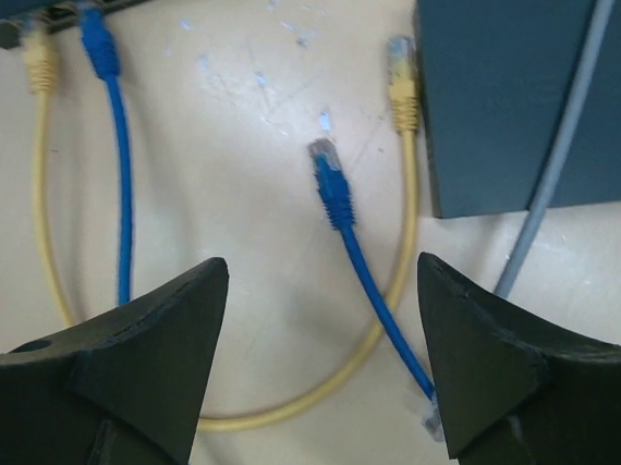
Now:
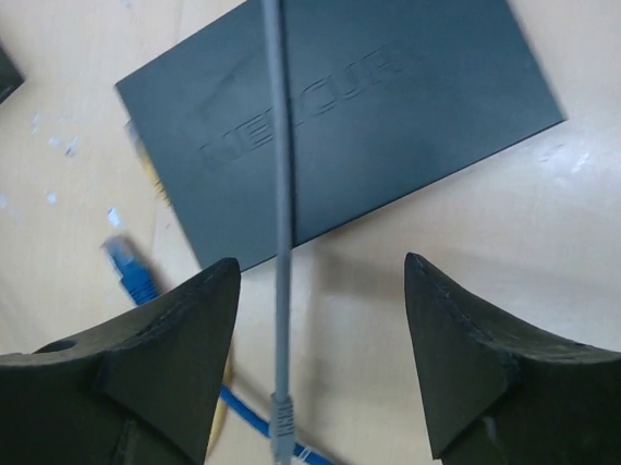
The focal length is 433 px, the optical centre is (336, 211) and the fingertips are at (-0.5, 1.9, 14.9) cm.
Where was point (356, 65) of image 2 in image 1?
out of view
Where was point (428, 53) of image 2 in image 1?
out of view
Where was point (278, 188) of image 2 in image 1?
[559, 148]
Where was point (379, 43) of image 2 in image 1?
out of view
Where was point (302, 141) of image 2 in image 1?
[588, 115]
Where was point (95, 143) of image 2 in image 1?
[333, 44]
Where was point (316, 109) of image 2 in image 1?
[612, 92]
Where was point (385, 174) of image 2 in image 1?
out of view
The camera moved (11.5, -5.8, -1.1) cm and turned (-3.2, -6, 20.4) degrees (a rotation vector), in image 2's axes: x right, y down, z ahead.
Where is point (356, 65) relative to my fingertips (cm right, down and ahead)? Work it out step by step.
In image 1: out of view, so can't triangulate
Estimated depth ~ 16.9 cm
Right of the camera = (x - centre x) * depth / focal length = (356 - 336) * 16.9 / 433 = 0.8 cm
Down from the camera = (y - centre y) * depth / focal length = (65 - 211) * 16.9 / 433 = -5.7 cm
Offset = (right, down, depth) - fingertips = (0.8, -5.7, 16.9) - (-0.5, 1.9, 14.9) = (1.3, -7.6, 2.0) cm
Between the fingers? no
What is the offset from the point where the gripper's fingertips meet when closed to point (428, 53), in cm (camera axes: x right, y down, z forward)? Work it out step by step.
In image 1: out of view, so can't triangulate
Estimated depth ~ 16.4 cm
Right of the camera = (x - centre x) * depth / focal length = (428 - 336) * 16.4 / 433 = 3.5 cm
Down from the camera = (y - centre y) * depth / focal length = (53 - 211) * 16.4 / 433 = -6.0 cm
Offset = (right, down, depth) - fingertips = (3.5, -6.0, 16.4) - (-0.5, 1.9, 14.9) = (4.0, -7.9, 1.5) cm
Between the fingers? no
